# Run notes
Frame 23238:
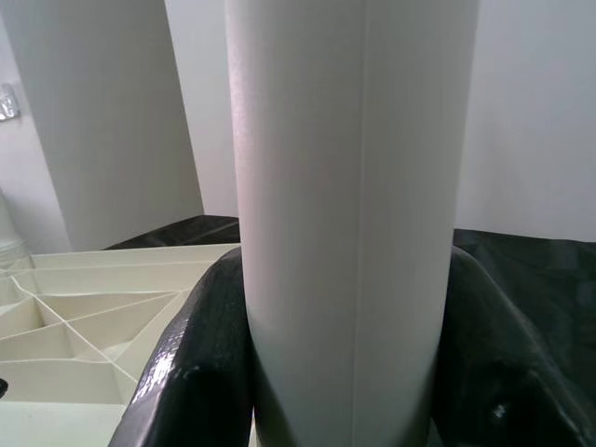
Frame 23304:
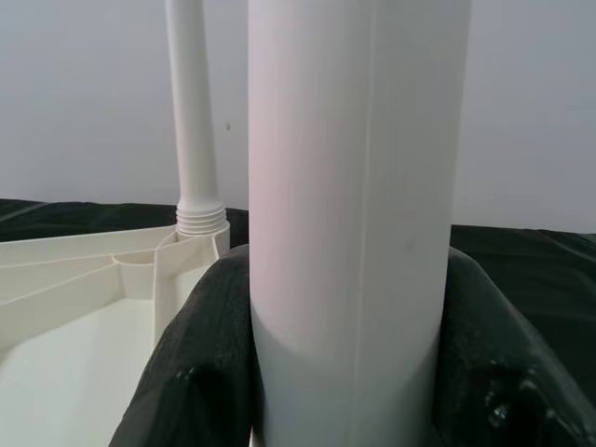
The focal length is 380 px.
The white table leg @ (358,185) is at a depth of 5.6 centimeters.
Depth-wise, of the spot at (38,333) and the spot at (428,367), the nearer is the spot at (428,367).
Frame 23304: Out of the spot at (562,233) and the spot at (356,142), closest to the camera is the spot at (356,142).
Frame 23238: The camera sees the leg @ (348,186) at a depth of 5.4 centimeters.
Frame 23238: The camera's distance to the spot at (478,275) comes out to 6.5 centimeters.
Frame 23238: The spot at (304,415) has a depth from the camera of 6.1 centimeters.
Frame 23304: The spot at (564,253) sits 41.9 centimeters from the camera.
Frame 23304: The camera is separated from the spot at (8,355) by 24.2 centimeters.
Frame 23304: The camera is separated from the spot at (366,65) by 5.4 centimeters.
